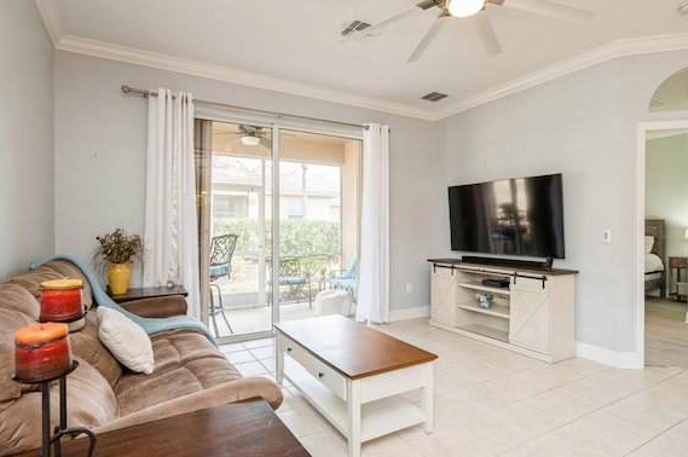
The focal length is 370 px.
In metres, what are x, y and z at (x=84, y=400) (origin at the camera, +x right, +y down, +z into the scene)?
(-0.88, 0.58, 1.24)

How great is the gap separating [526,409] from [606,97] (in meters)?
2.81

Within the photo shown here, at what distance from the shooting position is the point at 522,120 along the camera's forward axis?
4.08 m

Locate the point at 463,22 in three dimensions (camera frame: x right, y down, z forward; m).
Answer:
(0.94, -1.62, 2.90)

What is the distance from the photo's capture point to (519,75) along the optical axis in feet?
12.9

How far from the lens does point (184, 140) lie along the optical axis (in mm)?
3558

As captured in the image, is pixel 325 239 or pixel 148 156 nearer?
pixel 148 156

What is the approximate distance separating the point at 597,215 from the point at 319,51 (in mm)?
2978

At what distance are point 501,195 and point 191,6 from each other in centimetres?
345

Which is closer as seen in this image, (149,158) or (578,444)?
(578,444)

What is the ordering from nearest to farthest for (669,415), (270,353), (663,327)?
(669,415)
(270,353)
(663,327)

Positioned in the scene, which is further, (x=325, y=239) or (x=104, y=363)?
(x=325, y=239)

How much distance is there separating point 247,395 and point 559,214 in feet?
11.3

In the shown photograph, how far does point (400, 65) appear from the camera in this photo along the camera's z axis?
145 inches

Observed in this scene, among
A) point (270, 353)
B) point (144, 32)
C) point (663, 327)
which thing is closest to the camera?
point (144, 32)

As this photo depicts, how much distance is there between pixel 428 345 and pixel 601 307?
1.63 meters

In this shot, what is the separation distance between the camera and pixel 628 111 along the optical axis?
3254 mm

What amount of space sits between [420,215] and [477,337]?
1802mm

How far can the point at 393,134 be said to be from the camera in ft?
16.2

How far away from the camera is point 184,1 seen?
263 centimetres

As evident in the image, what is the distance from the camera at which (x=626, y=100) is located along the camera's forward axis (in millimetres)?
3259

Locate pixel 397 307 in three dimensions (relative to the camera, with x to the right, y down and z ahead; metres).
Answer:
(0.71, 1.06, 4.90)

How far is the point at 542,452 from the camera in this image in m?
2.02
